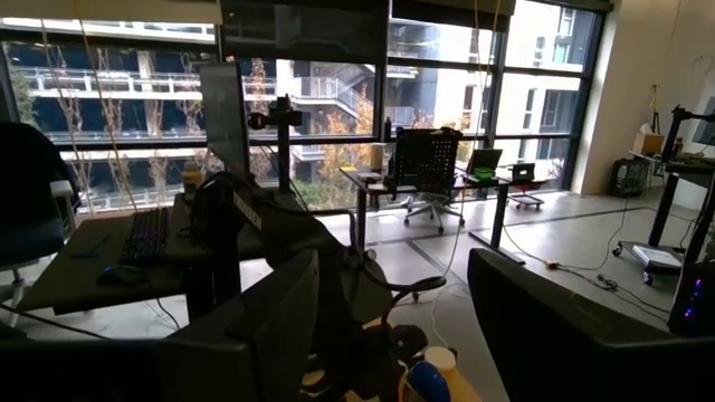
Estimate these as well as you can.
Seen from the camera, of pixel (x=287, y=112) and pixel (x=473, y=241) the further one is pixel (x=473, y=241).
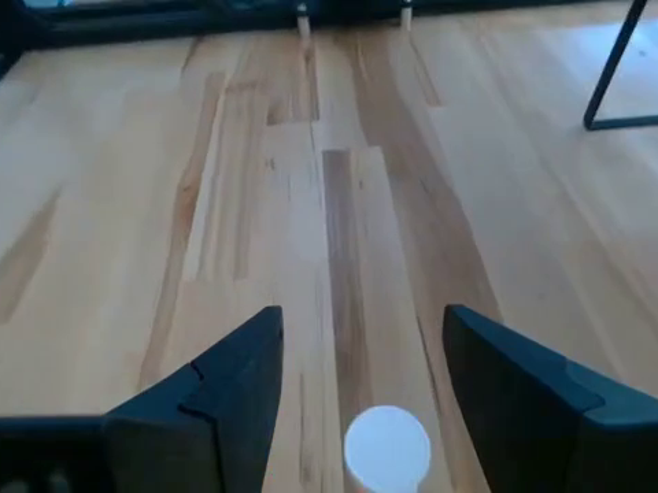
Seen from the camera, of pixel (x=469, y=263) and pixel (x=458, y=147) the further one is pixel (x=458, y=147).
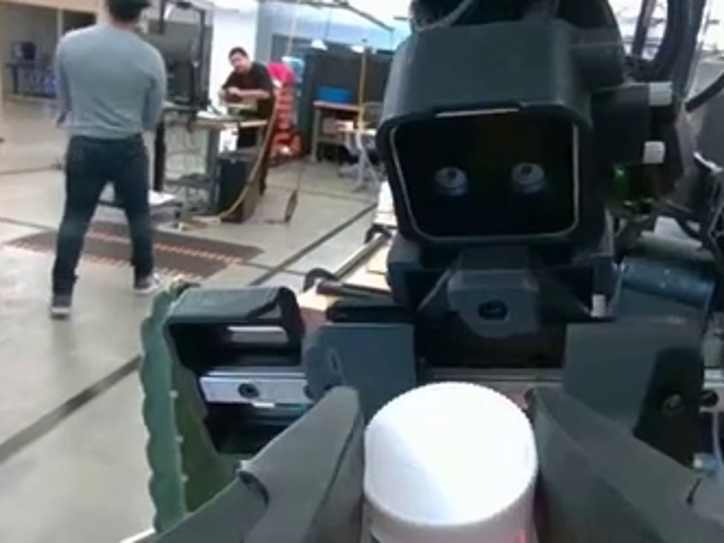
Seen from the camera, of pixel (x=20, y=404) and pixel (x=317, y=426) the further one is pixel (x=20, y=404).
